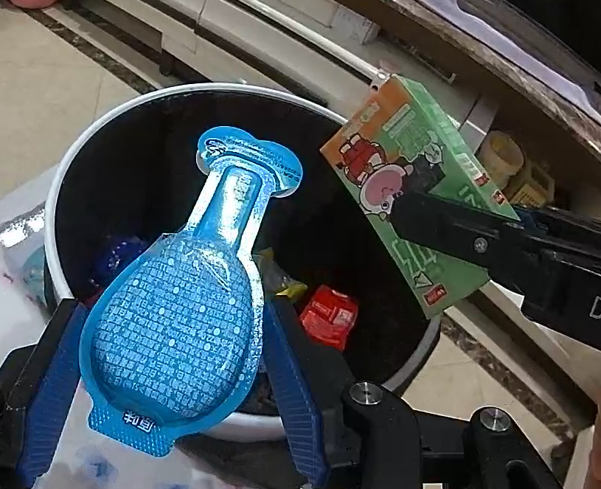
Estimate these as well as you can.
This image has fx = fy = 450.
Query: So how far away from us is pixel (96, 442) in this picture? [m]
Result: Around 0.153 meters.
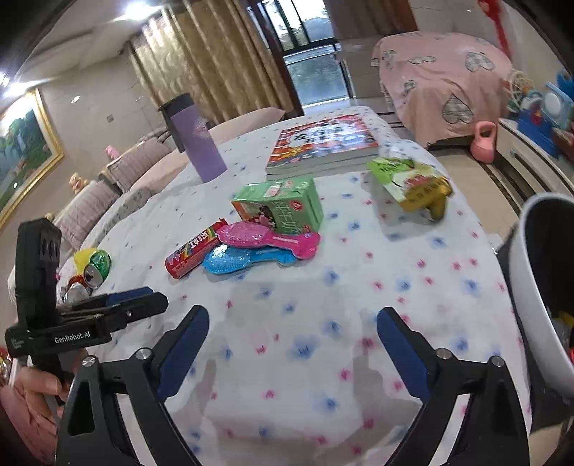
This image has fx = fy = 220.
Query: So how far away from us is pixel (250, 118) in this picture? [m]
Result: Around 1.612 meters.
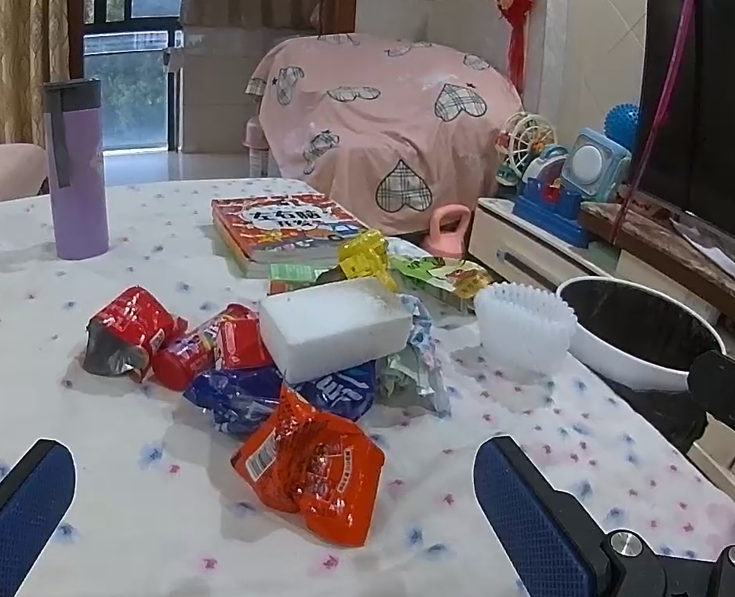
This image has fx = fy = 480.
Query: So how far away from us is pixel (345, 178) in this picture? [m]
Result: Around 1.560 meters.
